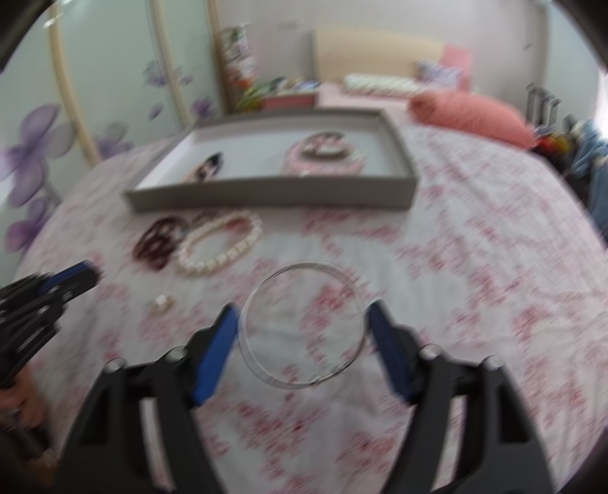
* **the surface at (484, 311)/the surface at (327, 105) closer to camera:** The surface at (484, 311).
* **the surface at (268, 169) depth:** 26 cm.
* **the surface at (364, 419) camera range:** 10 cm.
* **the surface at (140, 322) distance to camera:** 15 cm.
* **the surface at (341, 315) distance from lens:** 14 cm.
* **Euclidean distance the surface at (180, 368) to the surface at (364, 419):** 10 cm.
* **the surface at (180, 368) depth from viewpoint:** 7 cm.
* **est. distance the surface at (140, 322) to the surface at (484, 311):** 26 cm.
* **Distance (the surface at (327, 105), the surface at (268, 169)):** 137 cm.
